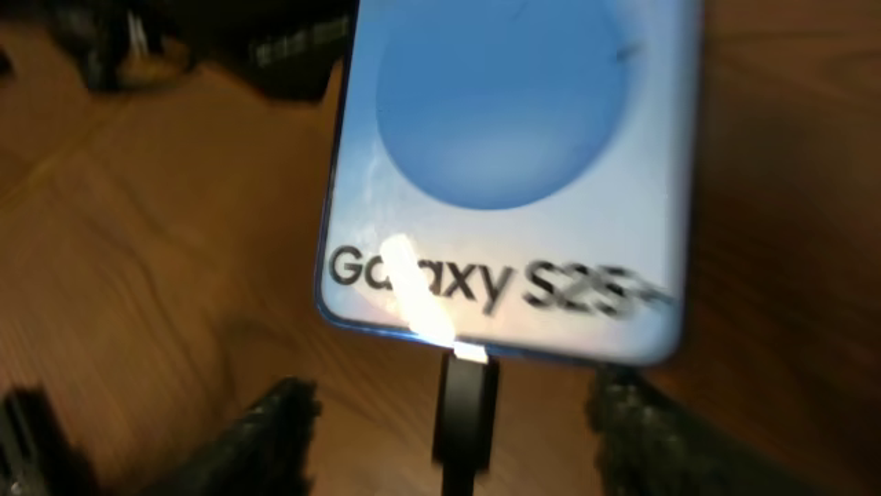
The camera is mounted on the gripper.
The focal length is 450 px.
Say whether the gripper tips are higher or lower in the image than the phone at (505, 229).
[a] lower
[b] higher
a
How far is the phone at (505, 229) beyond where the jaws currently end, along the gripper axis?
1.1 cm
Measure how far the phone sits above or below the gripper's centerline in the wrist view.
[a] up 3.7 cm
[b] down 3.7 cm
a
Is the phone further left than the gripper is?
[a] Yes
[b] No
b
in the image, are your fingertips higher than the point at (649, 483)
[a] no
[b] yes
b
